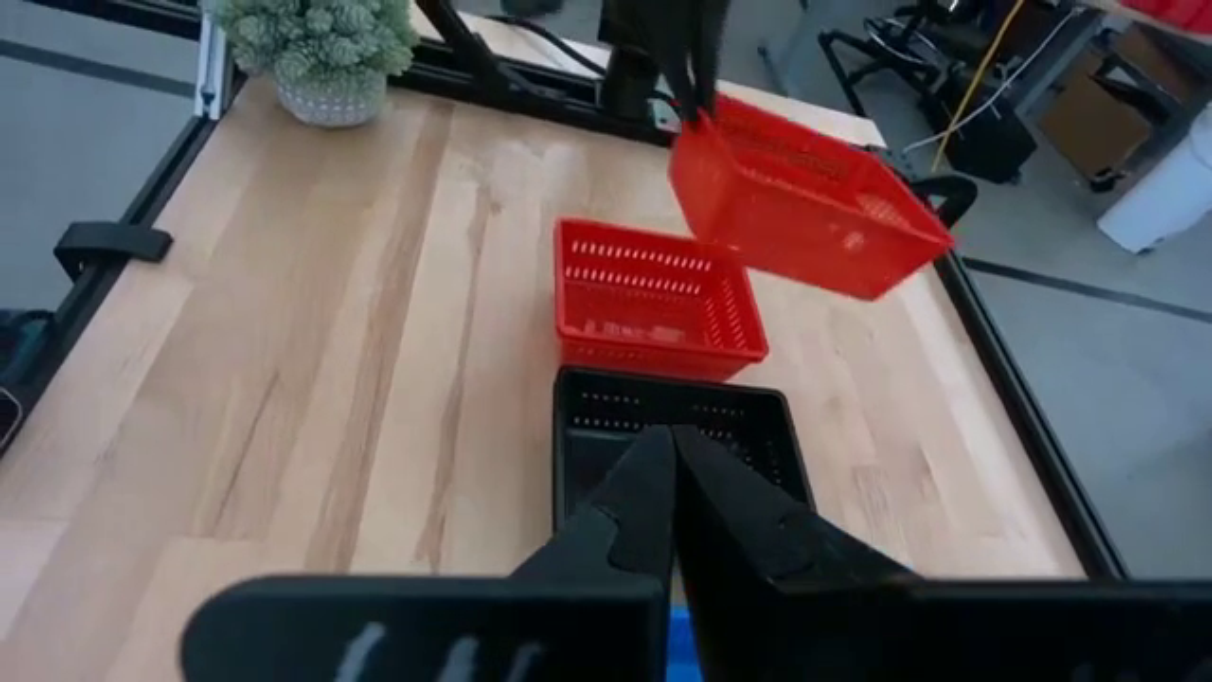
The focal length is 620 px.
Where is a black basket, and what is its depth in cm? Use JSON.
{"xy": [612, 404], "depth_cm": 40.1}
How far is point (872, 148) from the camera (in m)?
0.769
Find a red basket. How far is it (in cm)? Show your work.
Pixel: (654, 294)
Edges: (556, 289), (757, 314)
Size in the image = sqrt((757 - 556)^2 + (314 - 289)^2) = 203 px
Physical size ≈ 15.8 cm
Distance from the camera = focal length * physical size / size in the image = 620 * 15.8 / 203 = 48.3 cm
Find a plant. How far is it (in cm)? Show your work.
Pixel: (326, 44)
Edges: (231, 44), (415, 44)
Size in the image = 415 - 231 = 184 px
Physical size ≈ 13.6 cm
Distance from the camera = focal length * physical size / size in the image = 620 * 13.6 / 184 = 45.8 cm
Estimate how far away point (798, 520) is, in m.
0.070
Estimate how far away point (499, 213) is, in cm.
53.8
